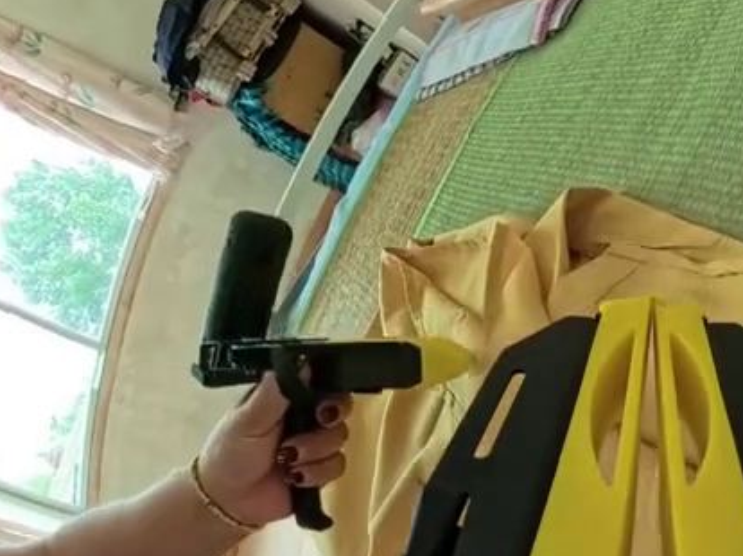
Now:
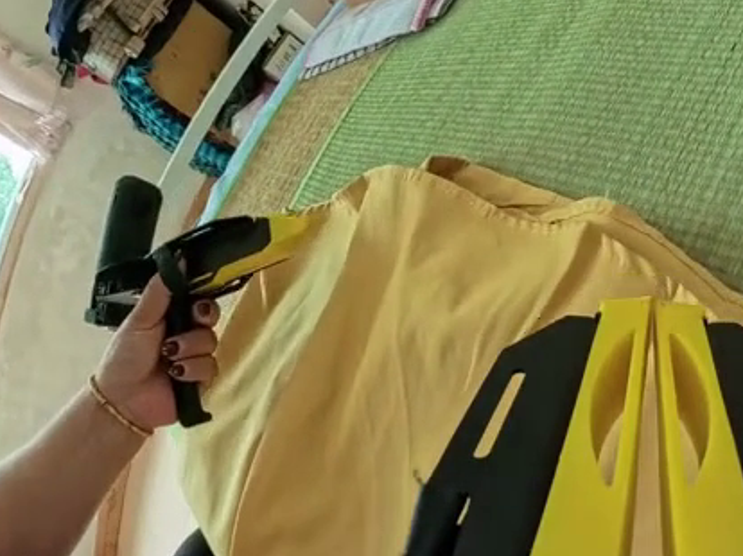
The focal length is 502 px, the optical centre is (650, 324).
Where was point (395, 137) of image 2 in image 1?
[525, 162]
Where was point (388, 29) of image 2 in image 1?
[507, 44]
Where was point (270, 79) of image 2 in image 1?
[387, 96]
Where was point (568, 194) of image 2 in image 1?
[734, 235]
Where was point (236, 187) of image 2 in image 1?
[358, 209]
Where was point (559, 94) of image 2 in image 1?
[711, 113]
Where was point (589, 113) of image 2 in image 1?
out of view
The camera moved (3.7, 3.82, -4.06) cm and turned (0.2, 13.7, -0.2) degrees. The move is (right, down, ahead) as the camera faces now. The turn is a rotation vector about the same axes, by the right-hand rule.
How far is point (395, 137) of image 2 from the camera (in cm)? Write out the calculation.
Same point in image 1: (525, 162)
Lens distortion: too large to triangulate
Depth ≈ 47.6 cm
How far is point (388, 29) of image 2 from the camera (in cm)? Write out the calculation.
Same point in image 1: (507, 44)
Lens distortion: too large to triangulate
Depth ≈ 55.5 cm
